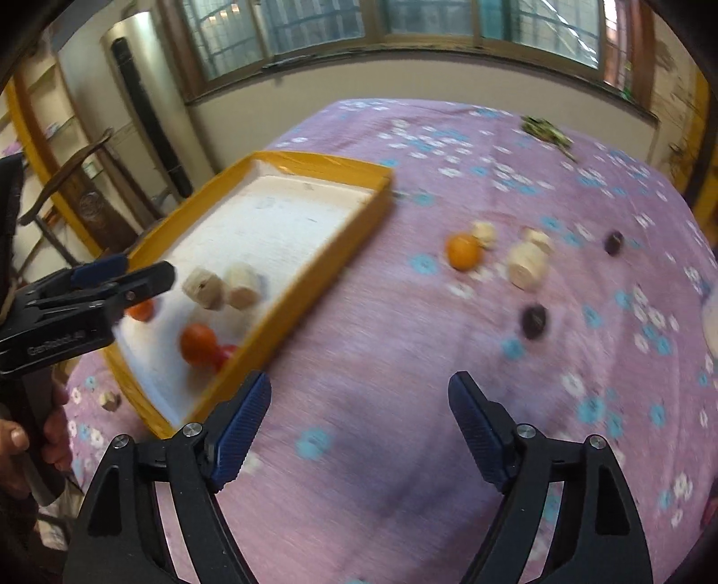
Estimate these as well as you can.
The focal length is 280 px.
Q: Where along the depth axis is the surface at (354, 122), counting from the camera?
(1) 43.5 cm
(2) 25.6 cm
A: (1)
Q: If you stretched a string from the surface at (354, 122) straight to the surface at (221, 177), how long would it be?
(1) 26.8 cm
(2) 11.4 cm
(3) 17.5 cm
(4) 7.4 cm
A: (1)
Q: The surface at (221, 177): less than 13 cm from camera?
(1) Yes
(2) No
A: (2)
